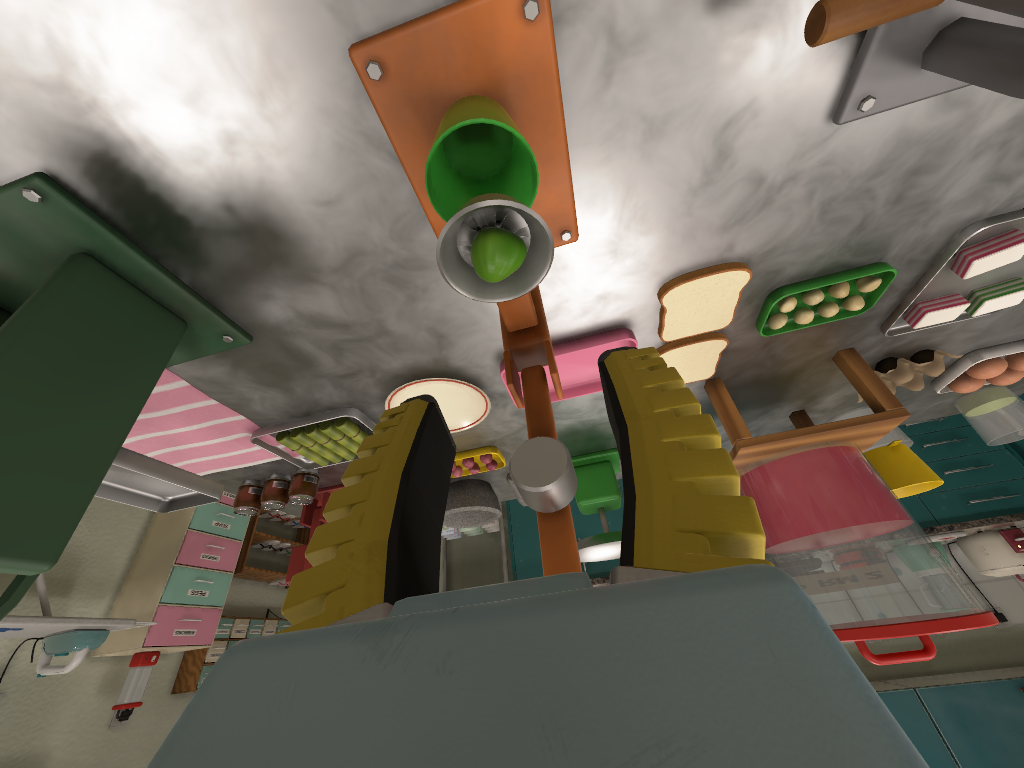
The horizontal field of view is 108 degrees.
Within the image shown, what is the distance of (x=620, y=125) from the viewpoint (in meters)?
0.313

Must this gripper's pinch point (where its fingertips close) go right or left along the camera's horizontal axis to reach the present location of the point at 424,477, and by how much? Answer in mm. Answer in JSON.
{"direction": "left", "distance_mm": 30}

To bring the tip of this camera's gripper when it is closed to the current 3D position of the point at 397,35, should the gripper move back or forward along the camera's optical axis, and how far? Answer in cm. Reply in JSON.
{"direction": "forward", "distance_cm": 10.5}

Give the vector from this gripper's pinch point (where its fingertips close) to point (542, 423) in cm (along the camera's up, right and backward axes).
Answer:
(-1.5, 1.5, -9.4)

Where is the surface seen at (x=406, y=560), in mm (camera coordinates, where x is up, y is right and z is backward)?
(-39, -23, -82)

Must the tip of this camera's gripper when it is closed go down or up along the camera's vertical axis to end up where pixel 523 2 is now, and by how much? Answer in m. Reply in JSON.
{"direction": "up", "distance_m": 0.257}

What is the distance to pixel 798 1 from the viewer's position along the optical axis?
26.1 cm

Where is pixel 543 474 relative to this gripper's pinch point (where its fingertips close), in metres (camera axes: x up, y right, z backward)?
(-0.034, 0.012, -0.040)

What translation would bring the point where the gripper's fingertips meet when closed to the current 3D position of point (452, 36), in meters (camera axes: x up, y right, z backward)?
(0.244, -0.044, -0.108)

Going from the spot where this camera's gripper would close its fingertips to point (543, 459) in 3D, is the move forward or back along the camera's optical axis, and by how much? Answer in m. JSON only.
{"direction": "forward", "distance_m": 0.046}

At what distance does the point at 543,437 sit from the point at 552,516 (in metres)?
0.041

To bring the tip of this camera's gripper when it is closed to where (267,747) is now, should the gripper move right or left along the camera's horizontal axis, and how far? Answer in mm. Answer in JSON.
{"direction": "left", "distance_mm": 31}

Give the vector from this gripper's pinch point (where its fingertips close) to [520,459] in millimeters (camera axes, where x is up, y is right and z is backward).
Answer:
(-28, 1, -50)

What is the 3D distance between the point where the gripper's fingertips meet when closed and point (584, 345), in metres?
0.392

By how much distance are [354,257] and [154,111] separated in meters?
0.166

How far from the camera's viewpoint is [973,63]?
25.6 cm

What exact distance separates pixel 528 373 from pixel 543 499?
108 millimetres

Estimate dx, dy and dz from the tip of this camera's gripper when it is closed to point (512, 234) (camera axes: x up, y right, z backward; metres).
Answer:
(0.093, -0.004, -0.064)

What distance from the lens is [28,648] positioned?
5.312 ft

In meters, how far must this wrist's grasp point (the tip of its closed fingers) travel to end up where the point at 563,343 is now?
0.398
